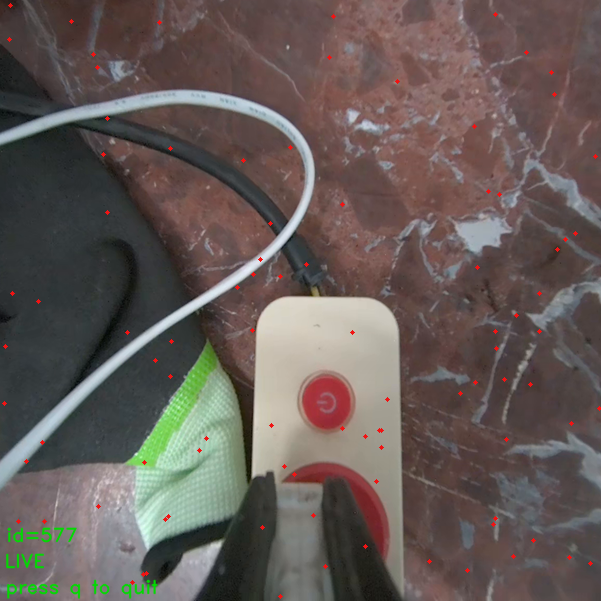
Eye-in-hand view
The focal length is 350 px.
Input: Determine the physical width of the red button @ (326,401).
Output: 0.7 inches.
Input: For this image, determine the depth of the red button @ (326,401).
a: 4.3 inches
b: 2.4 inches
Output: a: 4.3 inches
